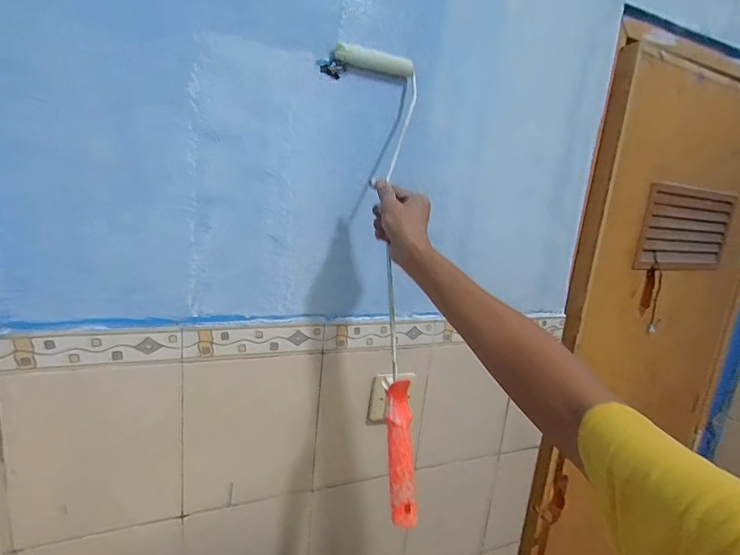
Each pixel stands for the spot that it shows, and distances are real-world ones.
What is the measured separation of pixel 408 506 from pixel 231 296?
347 millimetres

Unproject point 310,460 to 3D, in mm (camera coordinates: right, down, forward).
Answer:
(-101, 308, 669)

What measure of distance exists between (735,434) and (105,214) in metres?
1.572

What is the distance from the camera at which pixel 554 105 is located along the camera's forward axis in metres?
0.655

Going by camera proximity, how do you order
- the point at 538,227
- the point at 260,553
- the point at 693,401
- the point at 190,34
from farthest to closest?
the point at 693,401 > the point at 538,227 > the point at 260,553 > the point at 190,34

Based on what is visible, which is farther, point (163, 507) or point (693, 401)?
point (693, 401)

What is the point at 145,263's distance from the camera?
0.513 meters

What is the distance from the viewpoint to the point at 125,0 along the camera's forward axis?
1.446ft

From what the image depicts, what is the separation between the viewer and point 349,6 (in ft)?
1.757

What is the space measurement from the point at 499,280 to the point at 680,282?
1.737 feet

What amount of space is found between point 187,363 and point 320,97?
1.349 feet

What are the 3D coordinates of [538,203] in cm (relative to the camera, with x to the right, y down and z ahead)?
(30.3, -13.2, 71.5)

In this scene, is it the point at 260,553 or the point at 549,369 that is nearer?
the point at 549,369

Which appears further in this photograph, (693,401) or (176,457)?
(693,401)

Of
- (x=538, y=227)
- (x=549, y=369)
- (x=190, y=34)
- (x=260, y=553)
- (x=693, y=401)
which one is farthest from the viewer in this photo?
(x=693, y=401)

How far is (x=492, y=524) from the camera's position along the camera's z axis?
91.8cm

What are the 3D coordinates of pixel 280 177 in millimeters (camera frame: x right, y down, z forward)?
(-124, -138, 551)

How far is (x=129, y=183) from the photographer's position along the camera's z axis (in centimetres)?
48.4

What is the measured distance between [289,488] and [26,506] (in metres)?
0.343

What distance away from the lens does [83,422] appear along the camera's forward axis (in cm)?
52.2

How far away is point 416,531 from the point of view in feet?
2.729

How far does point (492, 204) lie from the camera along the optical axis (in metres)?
0.688

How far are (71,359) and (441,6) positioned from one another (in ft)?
2.215
